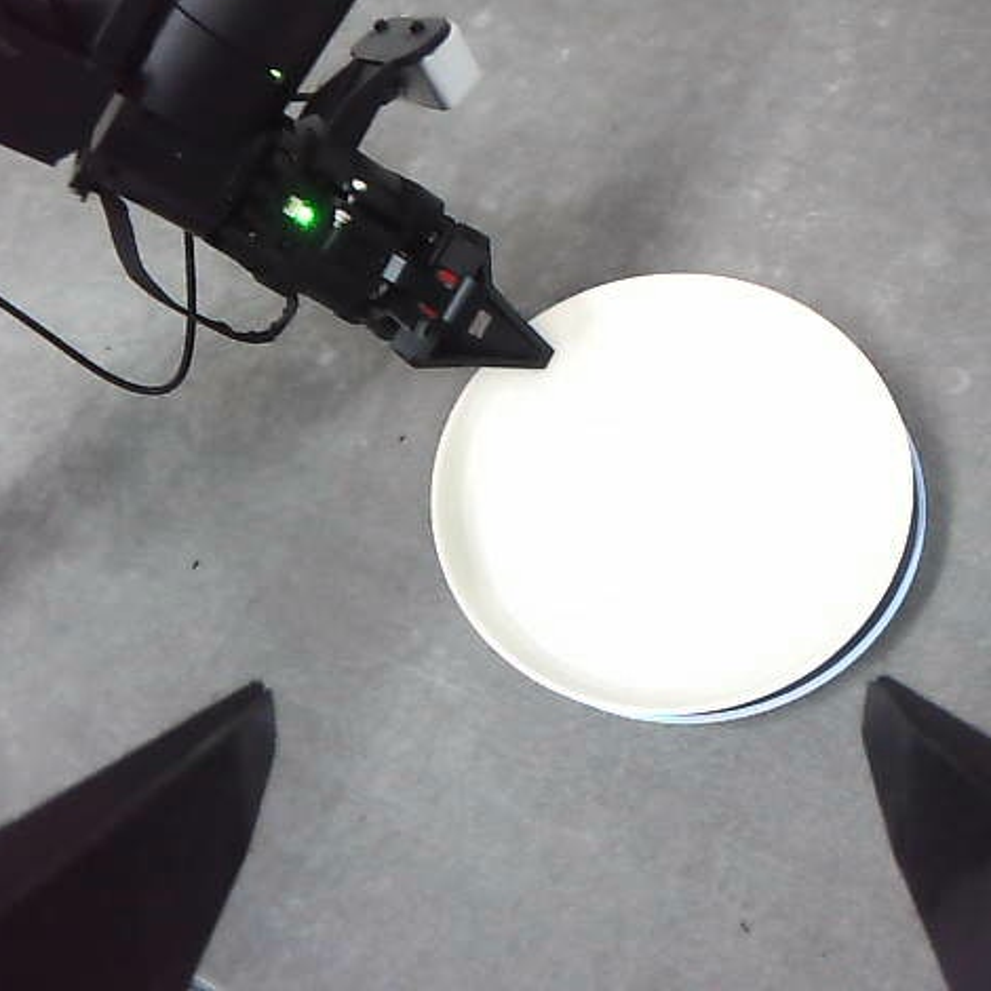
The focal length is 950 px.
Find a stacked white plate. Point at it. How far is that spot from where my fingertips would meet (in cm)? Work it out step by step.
Where the fingertips would meet: at (576, 710), depth ≈ 12.3 cm
Stacked white plate: at (669, 496), depth ≈ 43.4 cm
Ahead = object depth − fingertip depth = 43.4 − 12.3 = 31.1 cm
Right of the fingertips ≈ 4.5 cm
Down from the fingertips ≈ -2.3 cm
Distance = √(ahead² + right² + down²) = √(31.1² + 4.5² + (-2.3)²) = 31.5 cm
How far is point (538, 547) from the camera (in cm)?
43.4
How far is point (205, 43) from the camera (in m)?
0.319
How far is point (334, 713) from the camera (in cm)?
42.7
